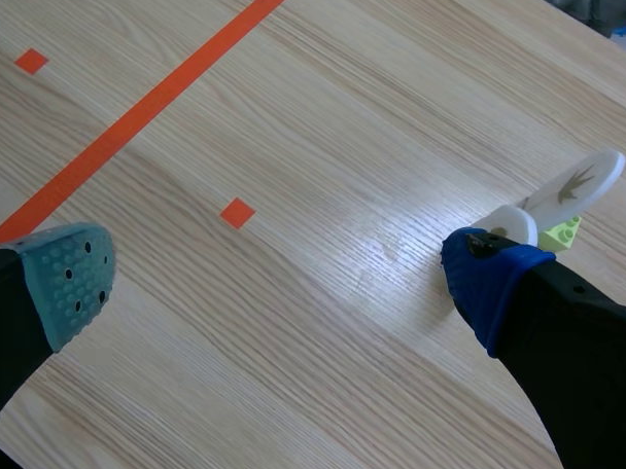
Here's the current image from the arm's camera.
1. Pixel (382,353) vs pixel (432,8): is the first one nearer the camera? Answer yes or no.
yes
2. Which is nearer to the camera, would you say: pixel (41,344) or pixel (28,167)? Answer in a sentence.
That's pixel (41,344).
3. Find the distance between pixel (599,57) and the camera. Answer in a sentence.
The depth is 41.7cm.
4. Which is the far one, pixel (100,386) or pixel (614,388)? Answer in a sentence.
Pixel (100,386) is further away.
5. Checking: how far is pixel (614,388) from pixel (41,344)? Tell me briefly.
Straight line: 11.2cm.
